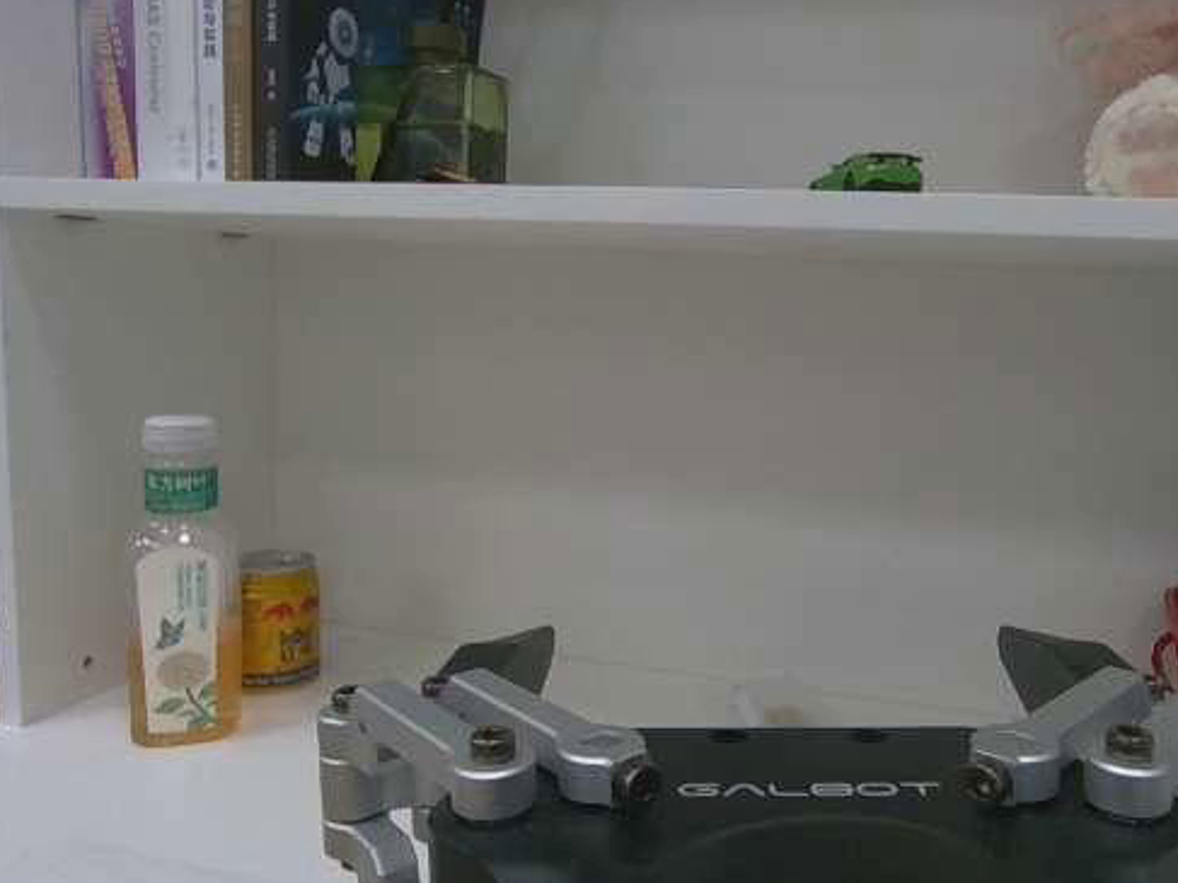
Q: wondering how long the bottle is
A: 20.7 cm
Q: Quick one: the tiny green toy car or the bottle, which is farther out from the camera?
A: the bottle
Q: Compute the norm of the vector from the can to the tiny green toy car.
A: 50.1 cm
